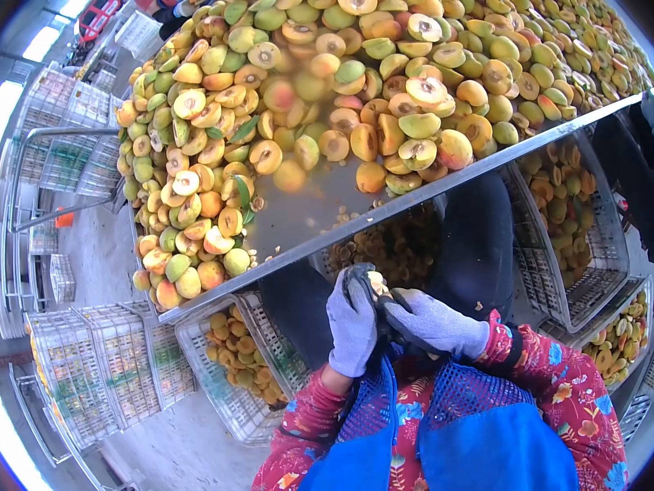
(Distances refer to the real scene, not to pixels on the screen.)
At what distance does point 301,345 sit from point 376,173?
0.38 m

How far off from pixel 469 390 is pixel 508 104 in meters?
0.49

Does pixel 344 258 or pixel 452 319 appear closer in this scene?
pixel 452 319

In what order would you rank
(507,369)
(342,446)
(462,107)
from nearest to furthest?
(342,446)
(507,369)
(462,107)

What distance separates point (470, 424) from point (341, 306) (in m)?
0.21

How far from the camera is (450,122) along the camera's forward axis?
371 mm

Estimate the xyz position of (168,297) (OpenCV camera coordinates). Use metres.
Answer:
(-0.357, 0.115, 0.475)

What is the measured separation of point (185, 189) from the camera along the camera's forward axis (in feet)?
1.45

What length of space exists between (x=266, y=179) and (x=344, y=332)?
36.0 centimetres

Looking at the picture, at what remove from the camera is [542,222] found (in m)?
0.44

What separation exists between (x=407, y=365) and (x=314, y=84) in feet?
1.69

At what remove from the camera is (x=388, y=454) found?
0.533ft

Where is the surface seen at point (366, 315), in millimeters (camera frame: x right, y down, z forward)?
(48, 85, 292)

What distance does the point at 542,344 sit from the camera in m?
0.22

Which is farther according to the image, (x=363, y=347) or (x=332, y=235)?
(x=332, y=235)

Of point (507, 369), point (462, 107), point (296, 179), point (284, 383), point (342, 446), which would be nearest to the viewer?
point (342, 446)

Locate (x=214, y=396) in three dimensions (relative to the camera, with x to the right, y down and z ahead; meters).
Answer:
(-0.407, 0.543, 0.722)

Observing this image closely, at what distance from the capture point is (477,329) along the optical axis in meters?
0.25

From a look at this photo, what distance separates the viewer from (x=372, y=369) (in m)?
0.31

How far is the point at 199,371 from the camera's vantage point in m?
0.73

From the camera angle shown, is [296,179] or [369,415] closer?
[369,415]

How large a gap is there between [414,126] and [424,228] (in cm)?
32.8

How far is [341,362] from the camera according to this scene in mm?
298
